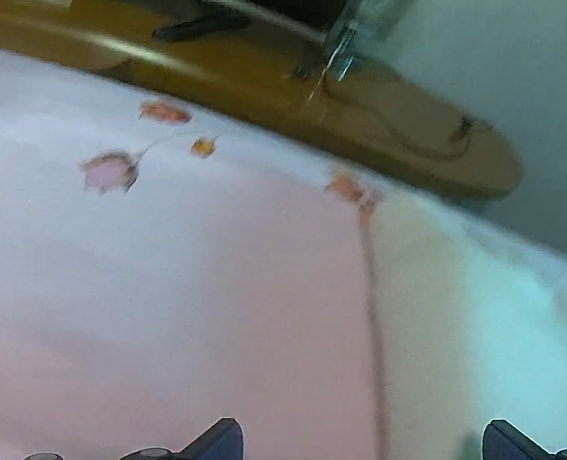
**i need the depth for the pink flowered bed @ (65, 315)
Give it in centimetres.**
The depth is 15.9cm.

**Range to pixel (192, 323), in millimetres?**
Looks like 182mm.

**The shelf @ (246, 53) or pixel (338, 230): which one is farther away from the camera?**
The shelf @ (246, 53), I'd say.

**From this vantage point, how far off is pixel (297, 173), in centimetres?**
I'd estimate 30.9cm.

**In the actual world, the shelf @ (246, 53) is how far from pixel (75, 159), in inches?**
They're about 20.5in apart.

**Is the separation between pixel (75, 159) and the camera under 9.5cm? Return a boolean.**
false

